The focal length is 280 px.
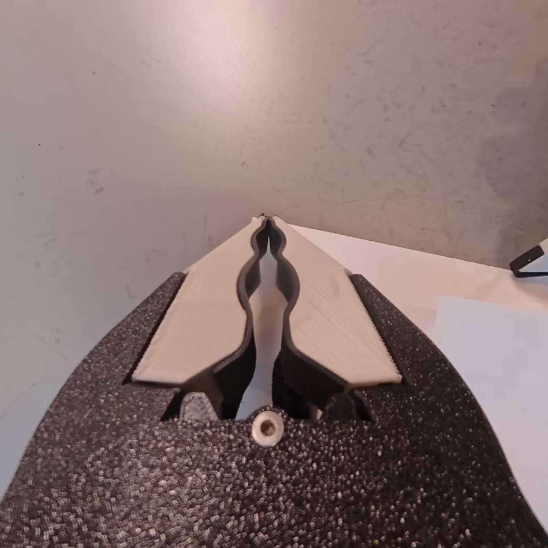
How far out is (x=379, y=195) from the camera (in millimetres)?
148

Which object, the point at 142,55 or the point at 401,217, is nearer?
the point at 401,217

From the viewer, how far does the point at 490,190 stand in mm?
144

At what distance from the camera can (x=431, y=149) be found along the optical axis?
148mm

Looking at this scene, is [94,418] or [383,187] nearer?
[94,418]

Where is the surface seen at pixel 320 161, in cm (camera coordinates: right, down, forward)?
(2.7, -6.4, 15.3)

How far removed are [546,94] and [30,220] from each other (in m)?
0.302

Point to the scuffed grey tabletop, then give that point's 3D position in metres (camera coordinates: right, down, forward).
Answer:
(192, 64), at (-0.050, -0.132, 0.164)

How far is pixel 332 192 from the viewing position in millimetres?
151

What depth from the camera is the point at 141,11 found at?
17.0 cm

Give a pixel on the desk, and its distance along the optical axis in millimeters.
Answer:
[228,71], 162 millimeters

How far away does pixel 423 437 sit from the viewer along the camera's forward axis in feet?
0.187

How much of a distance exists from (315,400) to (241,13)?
0.723 feet

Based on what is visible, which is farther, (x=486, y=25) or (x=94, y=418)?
(x=486, y=25)

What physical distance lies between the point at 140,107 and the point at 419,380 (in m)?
0.198

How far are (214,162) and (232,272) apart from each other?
0.297 feet

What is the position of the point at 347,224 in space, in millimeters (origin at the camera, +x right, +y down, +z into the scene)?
(40, -27, 149)

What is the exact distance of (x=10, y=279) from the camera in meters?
0.160

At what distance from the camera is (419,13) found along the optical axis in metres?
0.155
